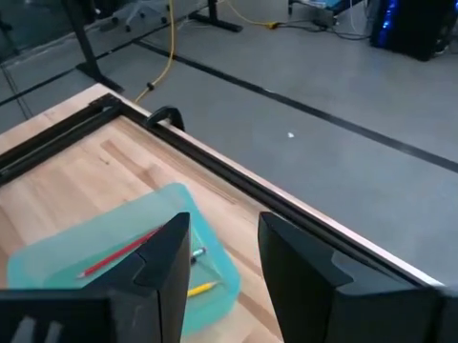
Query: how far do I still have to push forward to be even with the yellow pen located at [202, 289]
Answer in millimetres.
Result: 232 mm
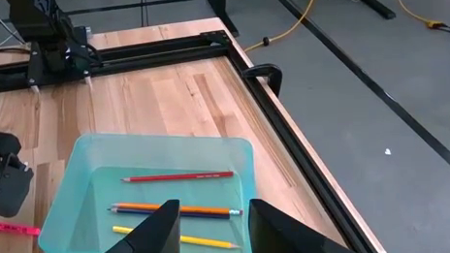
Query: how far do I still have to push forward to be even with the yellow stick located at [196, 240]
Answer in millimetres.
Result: 262 mm
